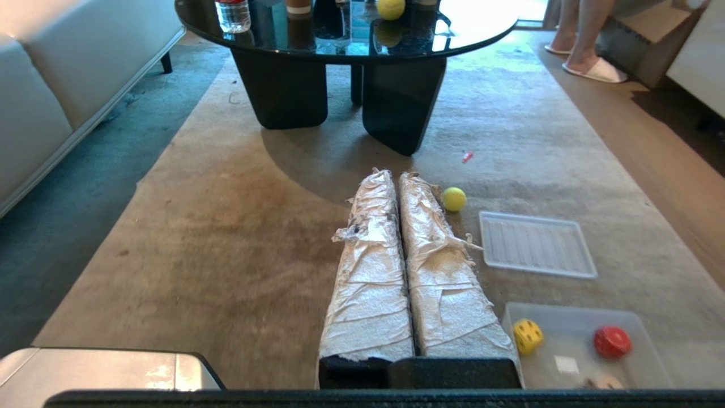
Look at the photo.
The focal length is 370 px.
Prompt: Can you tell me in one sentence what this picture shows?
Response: A gripper with two silver-wrapped fingers reaches out over a rug in a living room, with a dark round-topped table ahead and plastic containers on the floor to the right.

Prompt: So how far away from us is the tennis ball at (453, 199) in this picture?
Response: 101.5 cm

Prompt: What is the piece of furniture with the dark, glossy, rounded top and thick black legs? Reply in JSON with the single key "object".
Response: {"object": "table"}

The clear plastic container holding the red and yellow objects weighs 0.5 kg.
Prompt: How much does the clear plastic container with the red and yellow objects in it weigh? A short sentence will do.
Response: It weighs 0.5 kg.

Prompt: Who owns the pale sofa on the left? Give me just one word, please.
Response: Unknown

